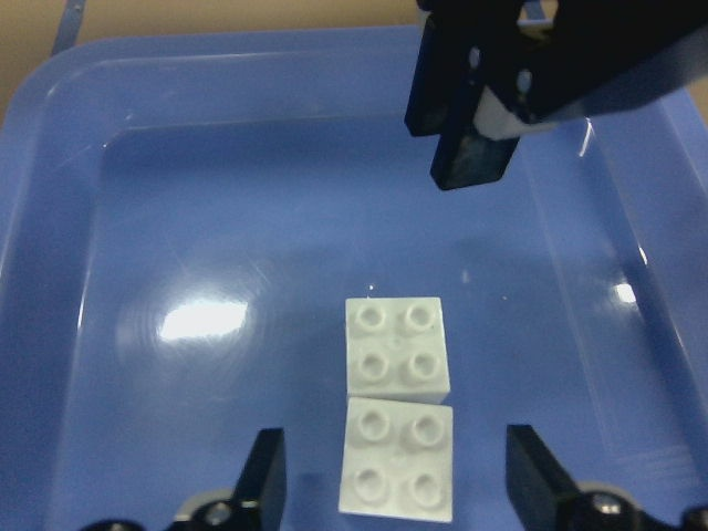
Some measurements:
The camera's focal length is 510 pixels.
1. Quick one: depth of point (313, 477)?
Depth: 0.165 meters.
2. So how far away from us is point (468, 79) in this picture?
Roughly 0.118 meters.
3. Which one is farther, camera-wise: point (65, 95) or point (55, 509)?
Point (65, 95) is farther.
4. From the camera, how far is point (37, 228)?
About 0.180 meters.
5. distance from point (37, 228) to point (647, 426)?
About 0.222 meters apart.
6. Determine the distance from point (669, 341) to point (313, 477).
Around 0.136 meters.
